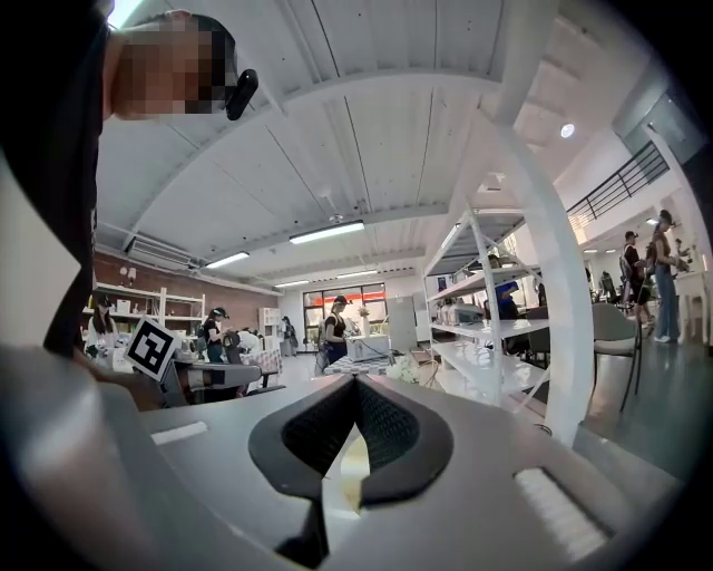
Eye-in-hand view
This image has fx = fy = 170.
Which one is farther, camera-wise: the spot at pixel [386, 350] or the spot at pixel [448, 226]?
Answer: The spot at pixel [448, 226].
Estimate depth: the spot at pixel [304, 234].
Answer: 2.37 metres.
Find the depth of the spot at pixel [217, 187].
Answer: 1.52 metres.
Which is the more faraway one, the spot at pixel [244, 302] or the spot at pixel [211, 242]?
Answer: The spot at pixel [244, 302].
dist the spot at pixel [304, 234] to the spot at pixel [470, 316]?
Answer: 2.46 metres.
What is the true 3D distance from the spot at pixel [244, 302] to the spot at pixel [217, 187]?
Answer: 4.15 metres.
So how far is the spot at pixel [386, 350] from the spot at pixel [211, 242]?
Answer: 3.63 metres.
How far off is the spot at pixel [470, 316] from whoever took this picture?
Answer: 1.71 metres.
